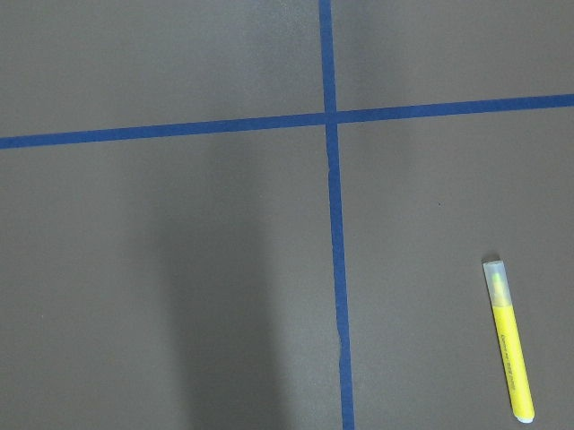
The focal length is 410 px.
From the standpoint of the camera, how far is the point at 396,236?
0.352 m

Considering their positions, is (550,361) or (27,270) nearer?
(550,361)

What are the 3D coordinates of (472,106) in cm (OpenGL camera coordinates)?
(15.4, 9.0, -34.4)

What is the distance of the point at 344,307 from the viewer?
35.6 cm

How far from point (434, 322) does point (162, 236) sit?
246 millimetres

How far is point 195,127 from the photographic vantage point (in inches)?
14.10

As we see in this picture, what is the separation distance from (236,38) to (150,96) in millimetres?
89

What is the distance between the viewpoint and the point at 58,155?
366 mm

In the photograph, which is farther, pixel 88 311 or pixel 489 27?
pixel 88 311

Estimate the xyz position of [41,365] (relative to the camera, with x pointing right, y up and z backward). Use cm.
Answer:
(-22.2, -13.7, -37.3)

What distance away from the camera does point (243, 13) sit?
35.3 centimetres

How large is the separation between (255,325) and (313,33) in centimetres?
25.6

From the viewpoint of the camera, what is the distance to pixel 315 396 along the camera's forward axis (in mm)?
360

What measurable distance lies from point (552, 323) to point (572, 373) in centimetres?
4.6

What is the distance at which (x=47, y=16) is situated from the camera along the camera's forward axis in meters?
0.362

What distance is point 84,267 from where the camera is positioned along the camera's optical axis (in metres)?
0.368

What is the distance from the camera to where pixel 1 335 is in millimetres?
374

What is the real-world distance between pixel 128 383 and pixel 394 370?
9.23 inches

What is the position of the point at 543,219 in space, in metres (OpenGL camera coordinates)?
(0.214, -0.005, -0.344)

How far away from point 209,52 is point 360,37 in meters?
0.129

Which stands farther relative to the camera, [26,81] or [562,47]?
[26,81]
